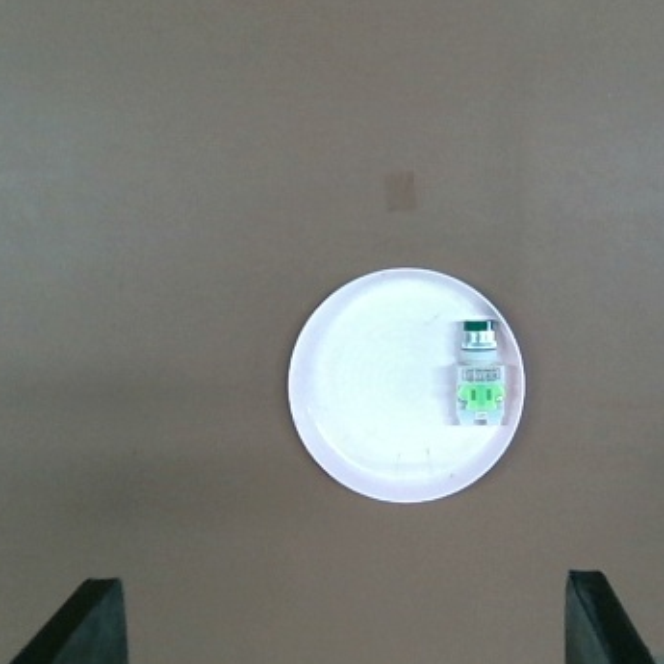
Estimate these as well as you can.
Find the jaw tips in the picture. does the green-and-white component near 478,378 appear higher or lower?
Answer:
Higher
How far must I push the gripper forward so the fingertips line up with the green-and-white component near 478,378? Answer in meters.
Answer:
0.41 meters
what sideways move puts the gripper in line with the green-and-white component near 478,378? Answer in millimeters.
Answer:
Right: 72 millimeters
